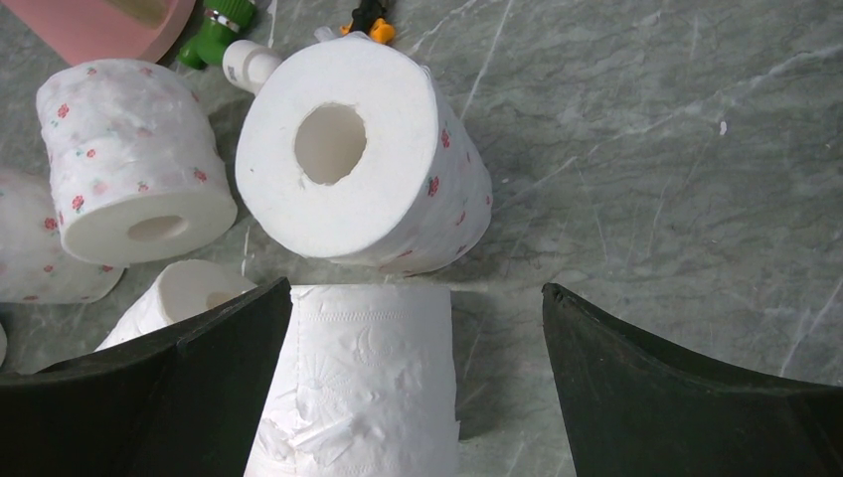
Cutting the photo along a vertical line between the rose-dotted paper towel roll located at (141, 196) and the plain embossed roll located at (358, 421), which half, left or right, would the plain embossed roll located at (358, 421) end up in?
right

Spin the picture half a turn in its own plane. Which side of the plain embossed roll located at (358, 421) is the rose-dotted paper towel roll located at (141, 196) on then, right or left?
right

If the image is covered over from the top downward, is the plain embossed roll located at (358, 421) hidden before the rose-dotted paper towel roll located at (141, 196)?
no

Which of the plain embossed roll located at (358, 421) or the rose-dotted paper towel roll located at (141, 196) survives longer if the picture is cropped upward from its bottom?
the rose-dotted paper towel roll

